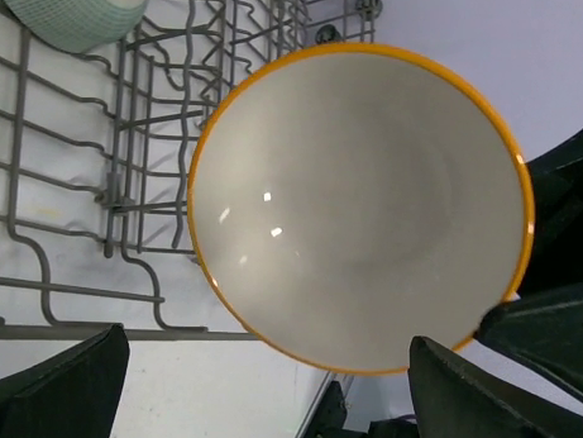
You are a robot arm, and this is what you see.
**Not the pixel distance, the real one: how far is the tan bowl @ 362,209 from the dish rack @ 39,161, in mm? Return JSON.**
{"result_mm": 214}

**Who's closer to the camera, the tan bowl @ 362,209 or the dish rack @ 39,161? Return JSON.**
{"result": "tan bowl"}

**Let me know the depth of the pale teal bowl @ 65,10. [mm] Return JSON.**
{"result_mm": 274}

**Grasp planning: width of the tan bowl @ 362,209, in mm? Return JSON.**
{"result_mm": 106}

